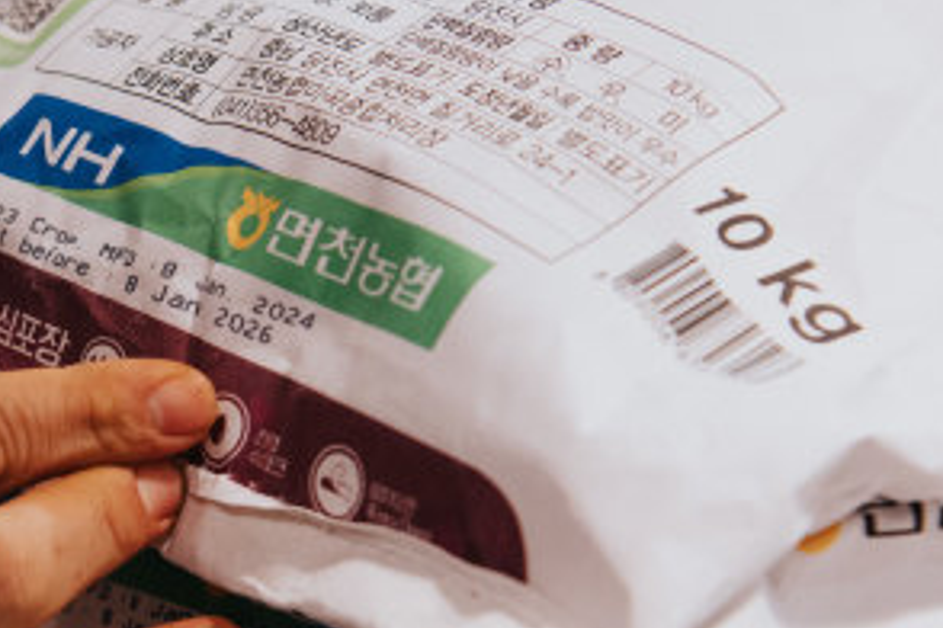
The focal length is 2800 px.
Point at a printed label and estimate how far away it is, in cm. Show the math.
Position in the image: (424, 75)
Edges: (84, 17), (745, 132)
Apparent size = sqrt((745 - 84)^2 + (132 - 17)^2) = 671 px
Physical size ≈ 13.1 cm
Depth = focal length * physical size / apparent size = 2800 * 13.1 / 671 = 54.7 cm
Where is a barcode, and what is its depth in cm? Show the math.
Position in the image: (704, 315)
Edges: (636, 267), (781, 373)
Apparent size = sqrt((781 - 636)^2 + (373 - 267)^2) = 180 px
Physical size ≈ 3.2 cm
Depth = focal length * physical size / apparent size = 2800 * 3.2 / 180 = 49.8 cm
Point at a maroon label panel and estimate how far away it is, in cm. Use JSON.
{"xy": [251, 395], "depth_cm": 53.2}
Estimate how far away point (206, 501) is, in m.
0.535
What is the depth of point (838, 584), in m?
0.503
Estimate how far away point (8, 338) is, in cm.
56.9
